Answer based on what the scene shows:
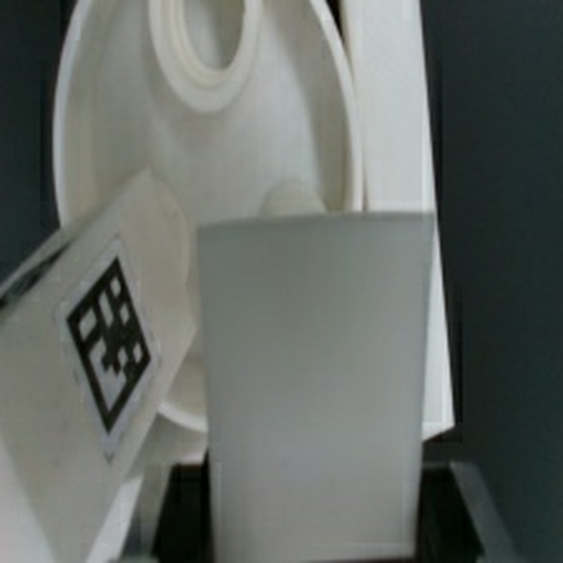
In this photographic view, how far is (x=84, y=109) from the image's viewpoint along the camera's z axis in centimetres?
13.5

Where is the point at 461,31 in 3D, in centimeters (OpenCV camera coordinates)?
(6.4, -5.0, 14.5)

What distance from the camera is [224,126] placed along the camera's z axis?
0.478 feet

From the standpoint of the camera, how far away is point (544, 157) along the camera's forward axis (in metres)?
0.155

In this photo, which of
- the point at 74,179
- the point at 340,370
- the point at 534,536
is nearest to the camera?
the point at 340,370

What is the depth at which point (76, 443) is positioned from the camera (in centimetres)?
9.6

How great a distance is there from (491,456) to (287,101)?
0.439ft

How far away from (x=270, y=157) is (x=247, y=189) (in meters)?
0.011

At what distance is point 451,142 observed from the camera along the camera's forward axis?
0.507 feet

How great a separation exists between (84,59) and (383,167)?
98mm

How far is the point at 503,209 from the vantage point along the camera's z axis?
16.0 centimetres

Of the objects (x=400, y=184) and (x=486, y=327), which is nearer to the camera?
(x=400, y=184)

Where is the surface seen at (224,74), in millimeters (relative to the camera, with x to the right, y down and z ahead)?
(-21, -40, 140)

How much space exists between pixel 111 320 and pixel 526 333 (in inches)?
6.46

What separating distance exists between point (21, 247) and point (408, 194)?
0.159 metres

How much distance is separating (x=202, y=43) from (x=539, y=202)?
0.443 feet

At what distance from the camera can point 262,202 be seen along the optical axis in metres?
0.151

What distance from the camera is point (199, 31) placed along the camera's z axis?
139 millimetres

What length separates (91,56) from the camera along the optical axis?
5.19 inches

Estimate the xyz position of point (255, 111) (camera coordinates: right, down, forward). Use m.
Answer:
(-0.011, -0.034, 0.144)

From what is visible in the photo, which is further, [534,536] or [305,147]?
[534,536]

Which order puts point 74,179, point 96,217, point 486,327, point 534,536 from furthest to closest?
point 534,536
point 486,327
point 74,179
point 96,217
